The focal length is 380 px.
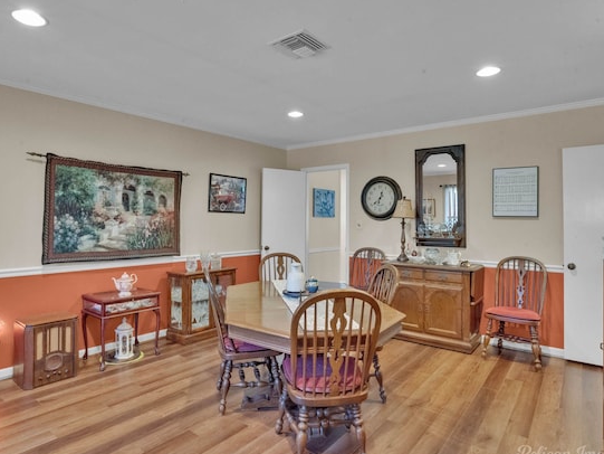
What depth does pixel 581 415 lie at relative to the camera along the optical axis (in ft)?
8.52

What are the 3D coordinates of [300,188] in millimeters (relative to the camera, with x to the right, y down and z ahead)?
(-27, -549, 5412)

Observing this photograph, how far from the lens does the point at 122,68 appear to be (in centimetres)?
272

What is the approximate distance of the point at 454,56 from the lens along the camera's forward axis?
2605mm

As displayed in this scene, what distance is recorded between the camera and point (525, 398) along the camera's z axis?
2.85 metres

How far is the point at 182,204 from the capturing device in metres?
4.25

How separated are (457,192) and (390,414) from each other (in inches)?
102

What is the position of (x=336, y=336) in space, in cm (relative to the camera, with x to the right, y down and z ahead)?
(16, 52, 183)

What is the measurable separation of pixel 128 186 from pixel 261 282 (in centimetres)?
167

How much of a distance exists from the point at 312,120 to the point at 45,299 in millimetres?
3117

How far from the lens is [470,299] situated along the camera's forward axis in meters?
3.81

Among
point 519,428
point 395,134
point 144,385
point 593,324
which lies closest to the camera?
point 519,428

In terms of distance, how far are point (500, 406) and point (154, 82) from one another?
11.6ft

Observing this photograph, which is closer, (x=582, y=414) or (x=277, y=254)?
(x=582, y=414)

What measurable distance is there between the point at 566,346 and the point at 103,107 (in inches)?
191

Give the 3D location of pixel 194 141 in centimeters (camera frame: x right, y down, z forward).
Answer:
(-126, -100, 439)

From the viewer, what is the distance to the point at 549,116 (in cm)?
377

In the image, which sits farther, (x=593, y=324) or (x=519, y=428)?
(x=593, y=324)

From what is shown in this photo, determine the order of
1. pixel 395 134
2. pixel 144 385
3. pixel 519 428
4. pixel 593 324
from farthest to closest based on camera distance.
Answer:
pixel 395 134
pixel 593 324
pixel 144 385
pixel 519 428

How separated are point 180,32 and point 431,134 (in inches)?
122

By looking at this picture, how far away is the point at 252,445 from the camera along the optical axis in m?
2.17

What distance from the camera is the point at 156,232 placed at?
3970mm

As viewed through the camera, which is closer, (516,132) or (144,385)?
(144,385)
